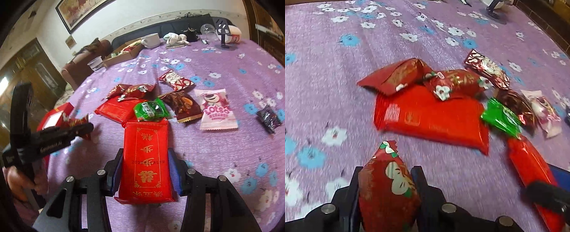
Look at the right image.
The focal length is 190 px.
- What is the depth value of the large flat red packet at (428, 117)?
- 6.4 inches.
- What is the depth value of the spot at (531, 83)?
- 11.3 inches.
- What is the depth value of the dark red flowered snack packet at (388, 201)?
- 2.9 inches.
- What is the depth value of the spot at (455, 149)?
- 6.6 inches.
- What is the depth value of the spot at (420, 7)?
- 12.8 inches.
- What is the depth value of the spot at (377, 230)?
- 2.8 inches.
